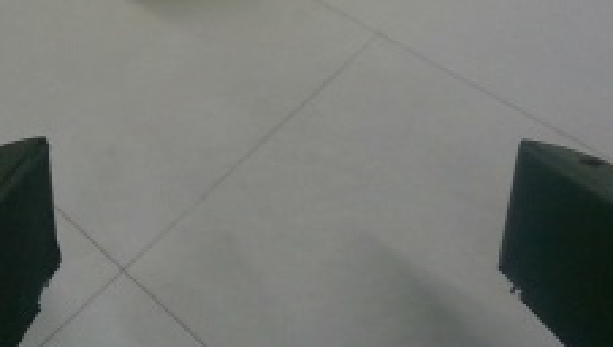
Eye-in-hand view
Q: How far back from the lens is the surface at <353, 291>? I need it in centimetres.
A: 12.2 cm or so.
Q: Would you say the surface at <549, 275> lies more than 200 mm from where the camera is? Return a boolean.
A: False
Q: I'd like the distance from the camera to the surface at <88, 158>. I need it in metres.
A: That's 0.133 m.
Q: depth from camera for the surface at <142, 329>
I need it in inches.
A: 4.4 in.
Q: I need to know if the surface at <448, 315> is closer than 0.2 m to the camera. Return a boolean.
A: True
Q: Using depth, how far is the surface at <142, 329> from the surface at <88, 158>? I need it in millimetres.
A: My estimate is 44 mm.
